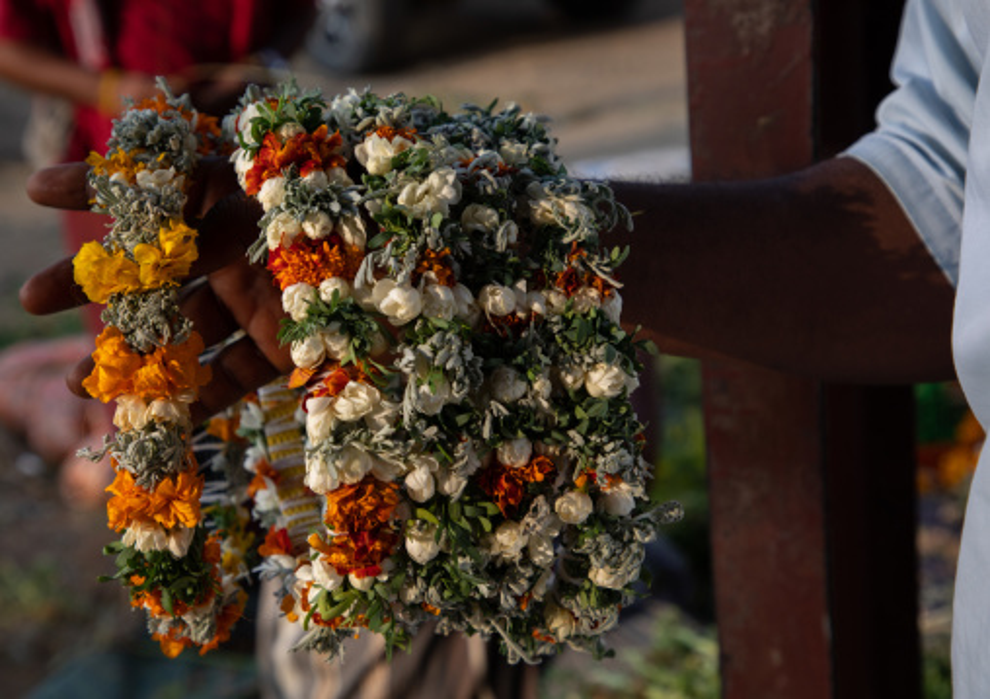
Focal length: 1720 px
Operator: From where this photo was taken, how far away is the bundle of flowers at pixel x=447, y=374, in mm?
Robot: about 1014 mm
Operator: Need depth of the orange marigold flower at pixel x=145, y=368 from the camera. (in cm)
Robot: about 104 cm
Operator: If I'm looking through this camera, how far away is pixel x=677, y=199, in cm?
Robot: about 115 cm
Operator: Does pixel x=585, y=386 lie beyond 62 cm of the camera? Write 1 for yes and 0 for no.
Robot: 1
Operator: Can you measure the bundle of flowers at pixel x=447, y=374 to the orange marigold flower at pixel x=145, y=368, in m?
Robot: about 0.19 m
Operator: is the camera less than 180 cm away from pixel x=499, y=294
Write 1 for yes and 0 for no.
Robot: 1
